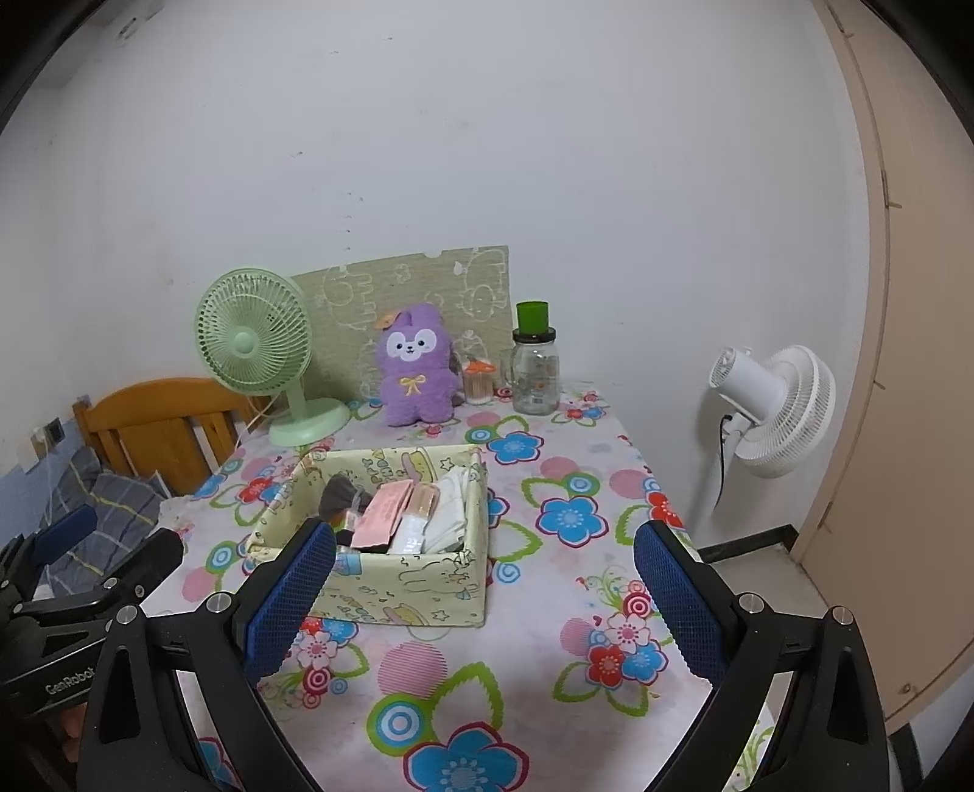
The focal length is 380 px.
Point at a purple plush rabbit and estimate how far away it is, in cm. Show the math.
Pixel: (417, 386)
Edge pixels: (379, 368), (449, 361)
Span in pixels = sqrt((449 - 379)^2 + (368 - 361)^2) = 70 px
Actual span ≈ 12.4 cm
Depth = focal length * actual span / span in pixels = 380 * 12.4 / 70 = 67.3 cm
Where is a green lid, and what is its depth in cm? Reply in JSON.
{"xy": [532, 314], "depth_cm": 56.6}
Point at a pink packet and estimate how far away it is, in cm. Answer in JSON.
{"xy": [373, 529], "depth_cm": 30.5}
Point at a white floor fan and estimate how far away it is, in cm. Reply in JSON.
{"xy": [783, 397], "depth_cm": 55.4}
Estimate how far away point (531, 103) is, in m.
0.505
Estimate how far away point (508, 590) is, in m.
0.321
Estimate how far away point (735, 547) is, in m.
1.049
